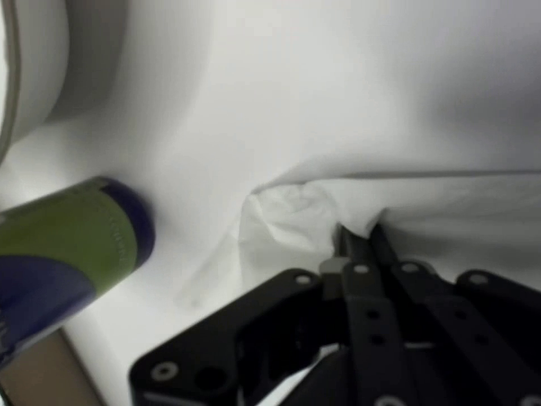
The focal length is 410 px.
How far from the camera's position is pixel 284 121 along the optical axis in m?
0.17

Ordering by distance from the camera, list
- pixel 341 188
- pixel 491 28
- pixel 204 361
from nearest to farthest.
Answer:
pixel 204 361 → pixel 491 28 → pixel 341 188

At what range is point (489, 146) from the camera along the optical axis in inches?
5.74

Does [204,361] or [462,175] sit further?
[462,175]

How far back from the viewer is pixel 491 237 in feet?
0.51

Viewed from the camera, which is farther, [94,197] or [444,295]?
[94,197]

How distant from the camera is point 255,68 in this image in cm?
16.5

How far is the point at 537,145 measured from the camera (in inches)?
5.54

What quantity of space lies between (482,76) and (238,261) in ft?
0.41

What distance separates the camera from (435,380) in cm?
8.4

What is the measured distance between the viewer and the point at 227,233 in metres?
0.19

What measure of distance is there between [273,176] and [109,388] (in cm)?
18.0

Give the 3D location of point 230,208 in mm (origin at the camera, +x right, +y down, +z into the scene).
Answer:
(-18, 3, 189)

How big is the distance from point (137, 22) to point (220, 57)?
0.04 meters

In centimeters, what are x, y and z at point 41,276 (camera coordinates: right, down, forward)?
(-8.2, 2.6, 15.0)

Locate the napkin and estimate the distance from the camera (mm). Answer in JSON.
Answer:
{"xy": [461, 198], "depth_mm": 151}

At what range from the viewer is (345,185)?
16.2 cm

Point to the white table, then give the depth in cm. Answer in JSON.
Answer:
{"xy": [270, 101], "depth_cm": 16.7}

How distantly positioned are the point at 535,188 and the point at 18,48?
178 millimetres
